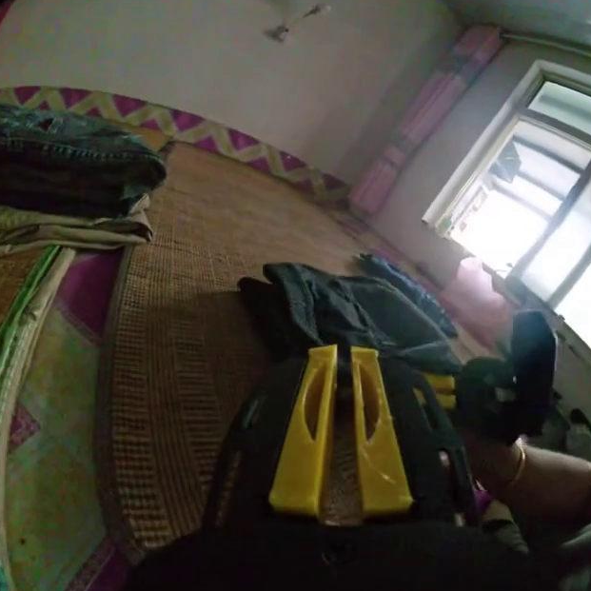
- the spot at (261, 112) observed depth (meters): 1.798
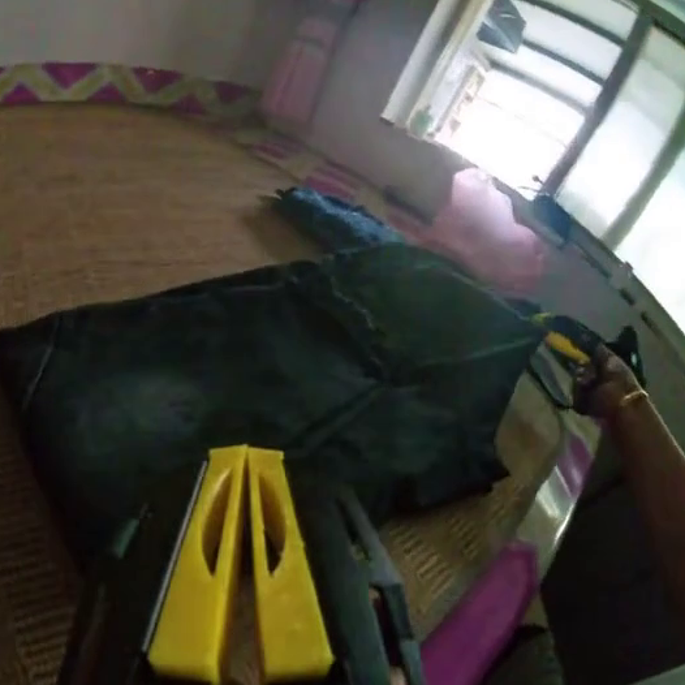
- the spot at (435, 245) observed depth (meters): 1.177
